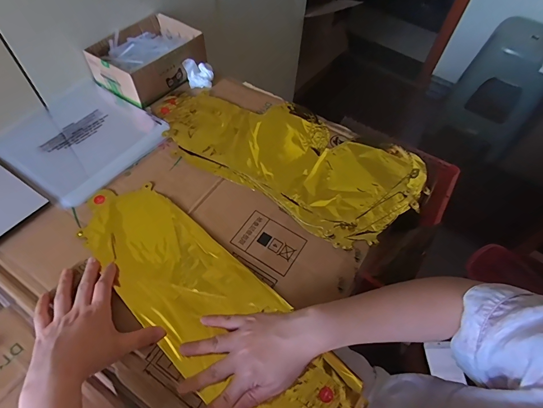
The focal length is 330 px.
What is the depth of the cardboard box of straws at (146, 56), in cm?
62.3
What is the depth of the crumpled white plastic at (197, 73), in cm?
62.8
